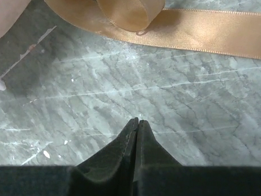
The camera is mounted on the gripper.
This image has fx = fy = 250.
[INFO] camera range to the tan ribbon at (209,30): 15.1 cm.
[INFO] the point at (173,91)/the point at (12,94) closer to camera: The point at (173,91).
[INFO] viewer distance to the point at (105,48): 18.6 cm.
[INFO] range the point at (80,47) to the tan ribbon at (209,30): 9.9 cm.
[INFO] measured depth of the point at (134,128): 12.5 cm.
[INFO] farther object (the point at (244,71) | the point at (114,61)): The point at (114,61).
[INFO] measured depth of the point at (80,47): 19.5 cm.
